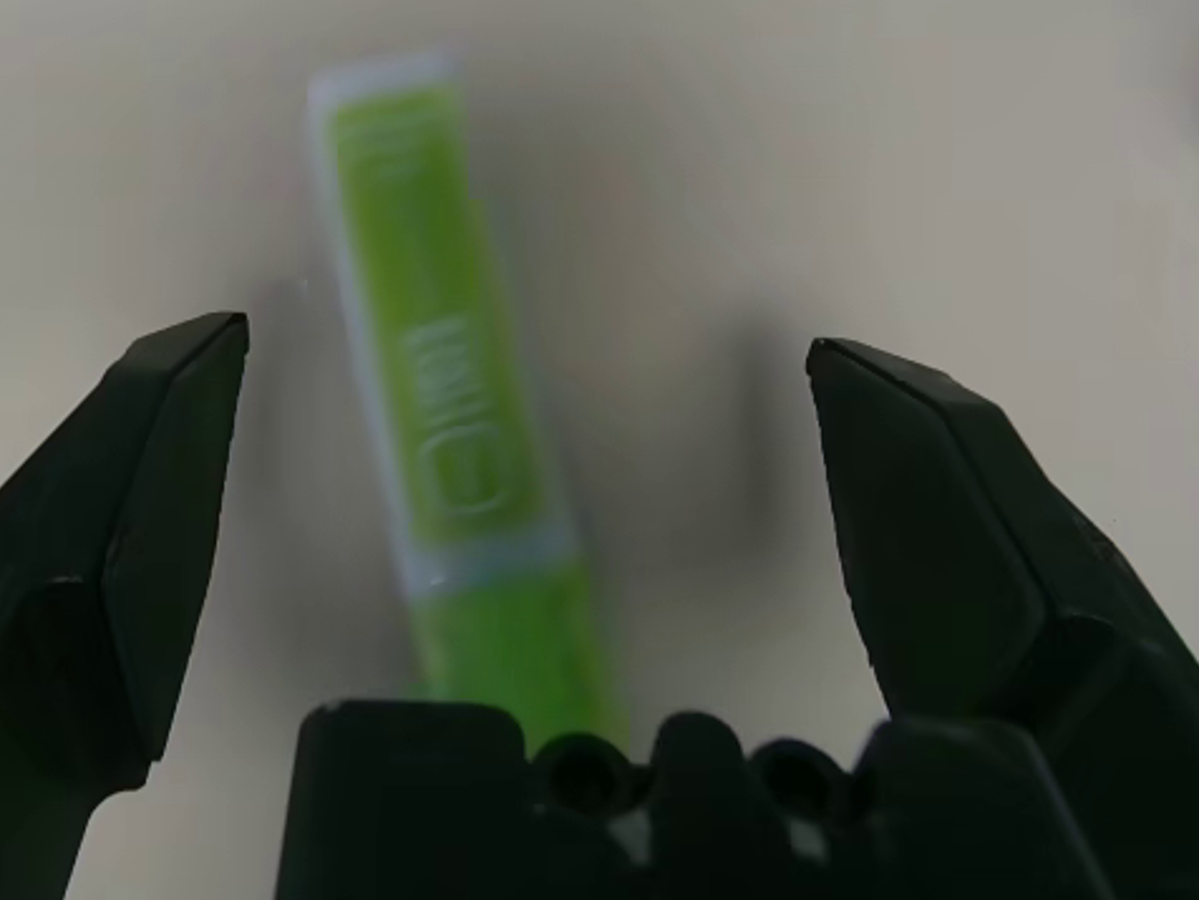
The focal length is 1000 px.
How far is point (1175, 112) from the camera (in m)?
0.148
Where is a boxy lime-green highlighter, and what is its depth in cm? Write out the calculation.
Location: (482, 523)
Endpoints: (370, 425), (530, 389)
Size in pixels = √((530 − 370)² + (425 − 389)²) = 164 px
Actual size ≈ 2.3 cm
Depth = focal length × actual size ÷ size in pixels = 1000 × 2.3 ÷ 164 = 14.0 cm
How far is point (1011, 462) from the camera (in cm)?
8.7
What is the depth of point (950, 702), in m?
0.086
